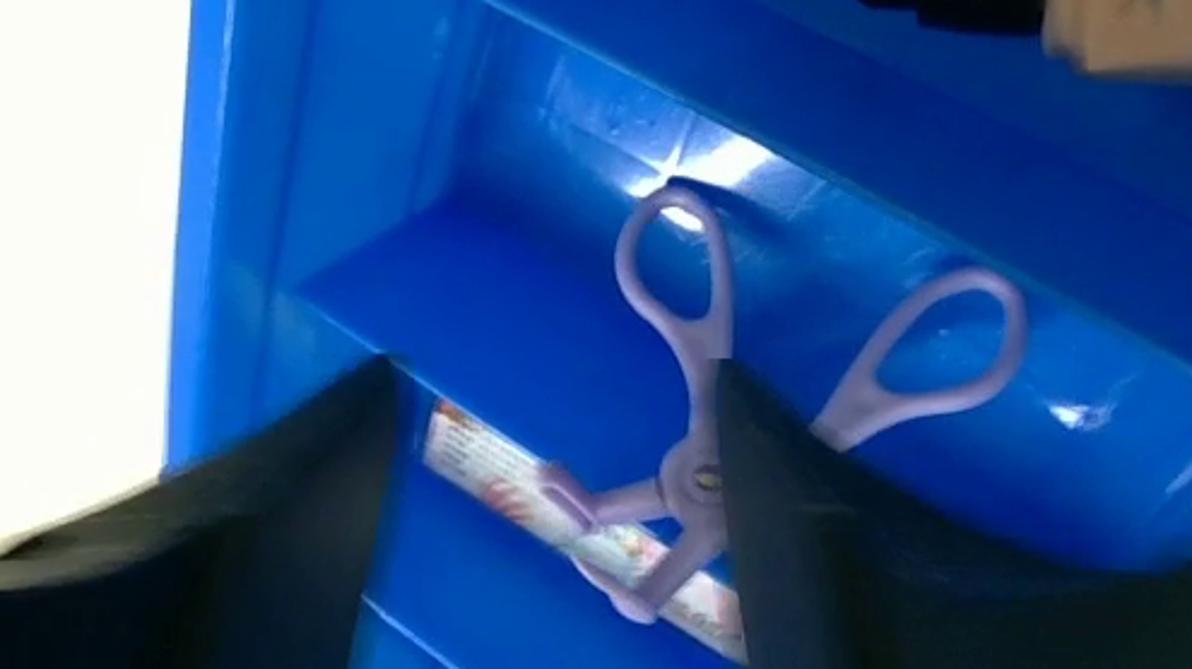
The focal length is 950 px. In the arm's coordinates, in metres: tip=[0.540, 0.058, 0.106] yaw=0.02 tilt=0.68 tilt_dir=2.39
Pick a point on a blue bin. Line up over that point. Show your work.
Blue bin: pixel (458, 191)
Going straight down, the gripper lands at: (745, 215)
Offset right in the picture ≈ -0.078 m
Offset up in the picture ≈ -0.007 m, ignoring height (the point only appears above the landing spot because of the viewpoint)
Picture right, in the arm's axes = (cos(yaw), sin(yaw)) = (cos(0.02), sin(0.02)) = (1.000, 0.020)
Picture up, in the arm's axes = (-sin(yaw), cos(yaw)) = (-0.020, 1.000)
Move = offset right × picture right + offset up × picture up = -0.078 × (1.000, 0.020) + (-0.007) × (-0.020, 1.000) = (-0.078, -0.009) m
New position = tip + move = (0.540, 0.058) + (-0.078, -0.009) = (0.462, 0.049) m
Distance to move = √((-0.078)² + (-0.009)²) = 0.079 m
Lined up before moving (within 0.02 m)? 0.079 ≥ 0.02, so no
